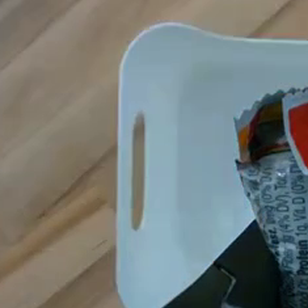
Please tell me the depth of the blue bar at x=307, y=223 as seen from the camera. No need to be exact.
Answer:
Approximately 7 cm.
Measure the straight-line distance from point x=287, y=270 to the blue bar at x=307, y=223. No need to be exact.
Answer:
About 1 cm.
Of point x=278, y=130 and point x=74, y=243, which has the smaller depth?
Answer:
That would be point x=278, y=130.
I need to know if point x=162, y=38 is closer than 30 cm to the camera. Answer yes or no.
Answer:
Yes.
I want to know how far point x=162, y=38 is from point x=74, y=243. No need to be exact.
Answer:
Best guess: 16 cm.
I want to know how far point x=18, y=286 is from the camera. No need to be exact.
Answer:
31 cm from the camera.
What's the distance to point x=287, y=270 from the camera position? No need to be exact.
Answer:
7 cm from the camera.
Length of the straight line joining point x=18, y=286 and point x=87, y=137? No need to be exact.
Answer:
I get 11 cm.
